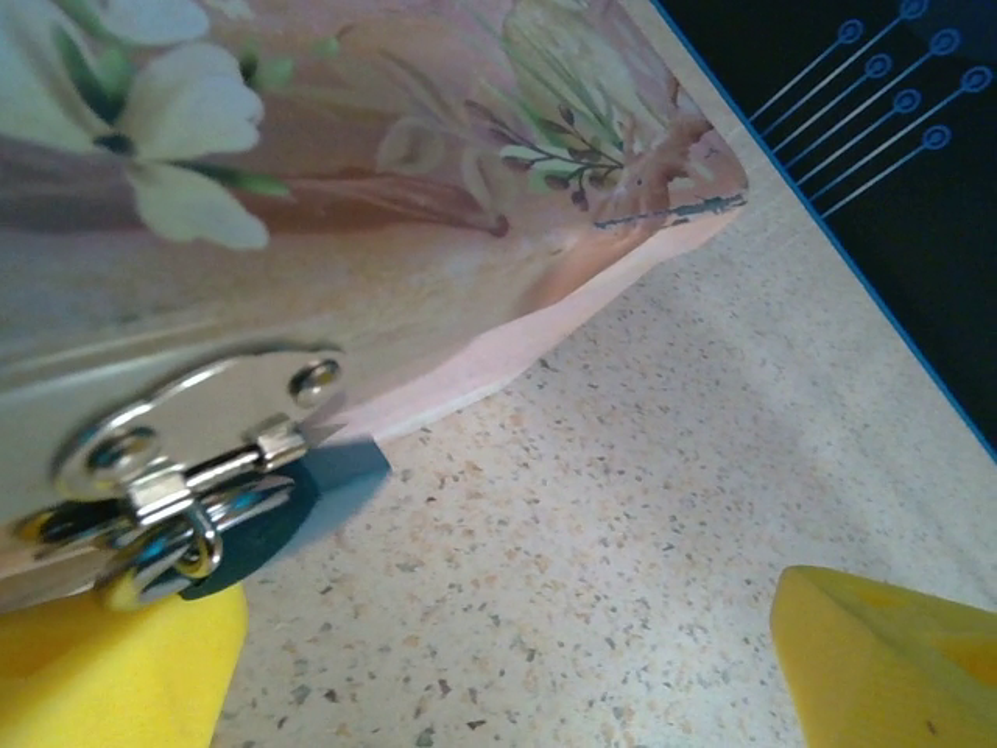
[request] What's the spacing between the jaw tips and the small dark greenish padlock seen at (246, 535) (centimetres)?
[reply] 4
